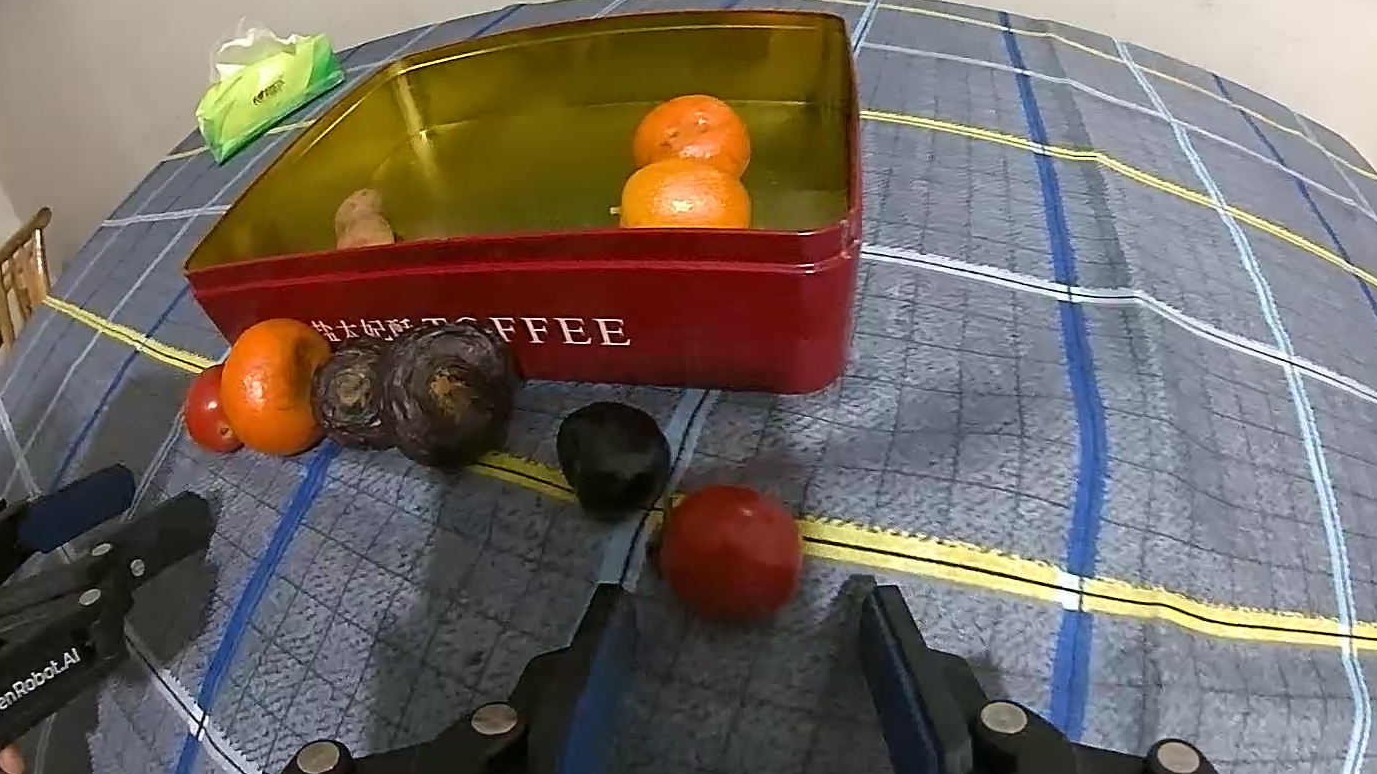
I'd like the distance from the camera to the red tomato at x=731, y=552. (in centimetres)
11.5 cm
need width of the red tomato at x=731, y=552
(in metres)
0.030 m
